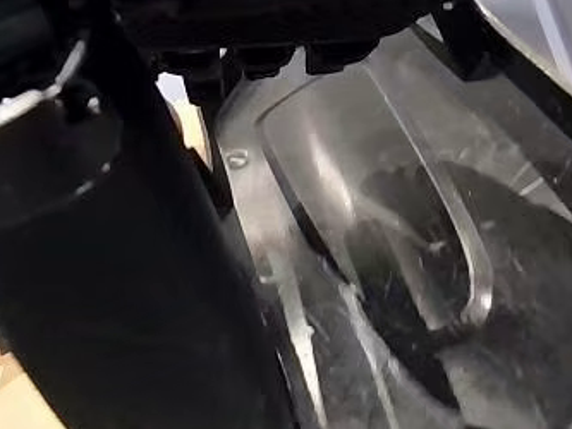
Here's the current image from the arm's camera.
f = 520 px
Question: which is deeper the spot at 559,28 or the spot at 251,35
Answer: the spot at 559,28

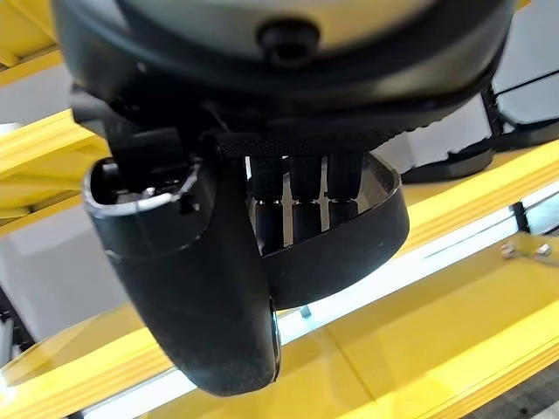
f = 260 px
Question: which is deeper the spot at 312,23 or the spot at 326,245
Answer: the spot at 326,245

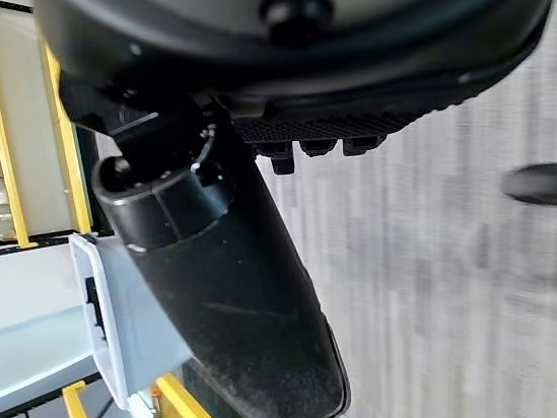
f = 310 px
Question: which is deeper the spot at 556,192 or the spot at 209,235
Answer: the spot at 556,192

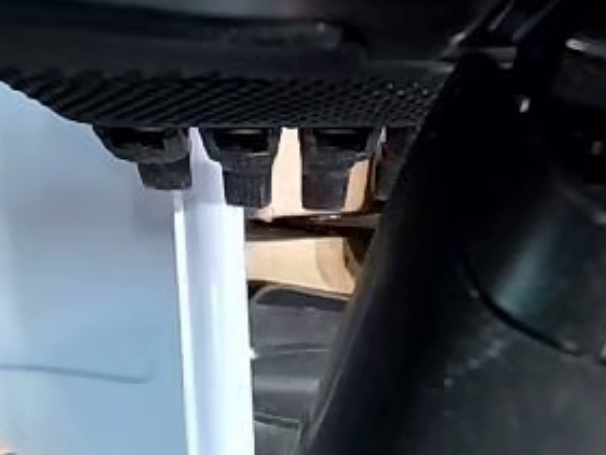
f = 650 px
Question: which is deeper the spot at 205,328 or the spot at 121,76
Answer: the spot at 205,328

